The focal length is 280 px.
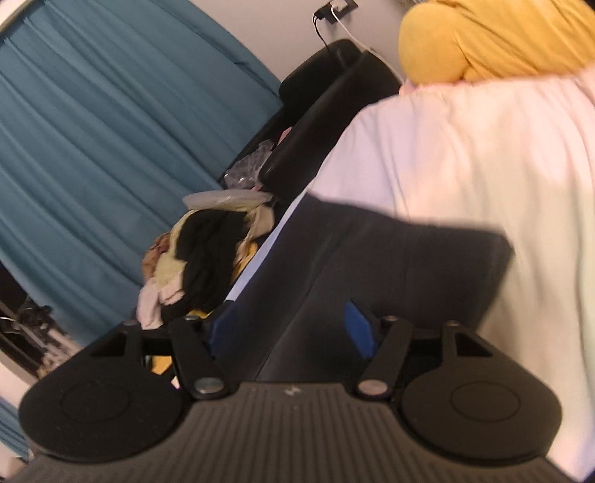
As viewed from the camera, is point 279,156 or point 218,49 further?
point 218,49

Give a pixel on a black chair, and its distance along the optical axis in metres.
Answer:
[327,111], 0.750 metres

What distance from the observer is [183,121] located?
1.22m

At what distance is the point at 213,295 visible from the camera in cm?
83.7

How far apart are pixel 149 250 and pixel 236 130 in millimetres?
760

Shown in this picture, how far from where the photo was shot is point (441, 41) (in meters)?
0.34

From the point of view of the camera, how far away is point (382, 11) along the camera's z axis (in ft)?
2.24

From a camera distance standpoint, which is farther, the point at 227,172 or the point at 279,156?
the point at 227,172

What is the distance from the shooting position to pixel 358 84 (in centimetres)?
78.6

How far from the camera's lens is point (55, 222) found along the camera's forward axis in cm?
95.7

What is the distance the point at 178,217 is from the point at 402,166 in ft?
3.98

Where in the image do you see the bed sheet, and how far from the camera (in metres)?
[483, 156], 0.212 metres

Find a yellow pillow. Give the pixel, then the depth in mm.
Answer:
(483, 40), 265 mm

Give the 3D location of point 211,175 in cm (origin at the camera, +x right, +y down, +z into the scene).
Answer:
(-40.8, -32.7, 134.1)

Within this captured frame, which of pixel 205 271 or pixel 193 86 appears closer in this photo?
pixel 205 271

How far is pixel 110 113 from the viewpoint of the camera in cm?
102.6

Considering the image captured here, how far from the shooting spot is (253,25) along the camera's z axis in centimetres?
108.6

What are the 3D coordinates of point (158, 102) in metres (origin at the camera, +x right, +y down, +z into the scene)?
(-0.663, -0.684, 1.138)

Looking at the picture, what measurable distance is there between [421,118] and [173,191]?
1201mm

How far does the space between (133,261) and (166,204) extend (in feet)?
1.07
